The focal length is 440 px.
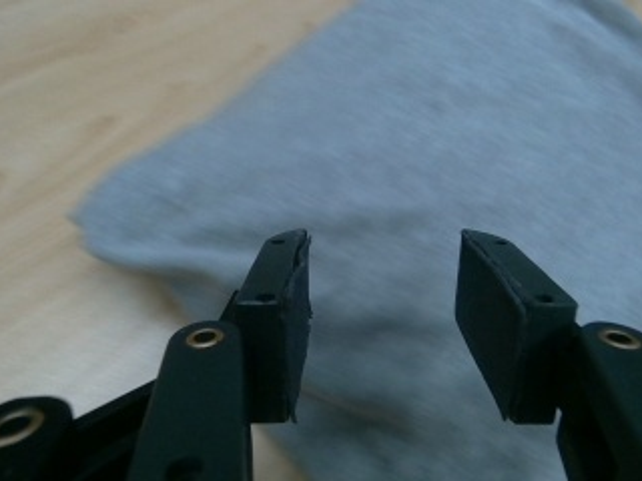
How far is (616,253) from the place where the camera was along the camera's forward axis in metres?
0.172

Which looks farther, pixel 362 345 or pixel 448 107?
pixel 448 107

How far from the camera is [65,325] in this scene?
153mm

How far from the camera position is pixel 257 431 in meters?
0.138

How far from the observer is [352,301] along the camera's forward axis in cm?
15.3

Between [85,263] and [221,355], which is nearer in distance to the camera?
[221,355]

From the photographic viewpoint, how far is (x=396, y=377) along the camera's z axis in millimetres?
132

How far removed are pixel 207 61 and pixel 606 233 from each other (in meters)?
0.205

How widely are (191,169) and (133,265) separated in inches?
1.77

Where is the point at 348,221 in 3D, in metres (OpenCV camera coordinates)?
(0.011, -0.008, 0.172)

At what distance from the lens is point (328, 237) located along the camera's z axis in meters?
0.169

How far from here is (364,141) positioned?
0.636 ft

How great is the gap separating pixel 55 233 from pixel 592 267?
0.694ft

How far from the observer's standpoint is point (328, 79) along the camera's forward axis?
0.706 ft

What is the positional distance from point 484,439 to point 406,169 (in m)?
0.110

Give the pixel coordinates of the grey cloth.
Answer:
(476, 151)

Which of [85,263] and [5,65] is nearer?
[85,263]

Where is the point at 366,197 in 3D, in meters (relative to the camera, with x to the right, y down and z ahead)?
(0.019, -0.018, 0.177)
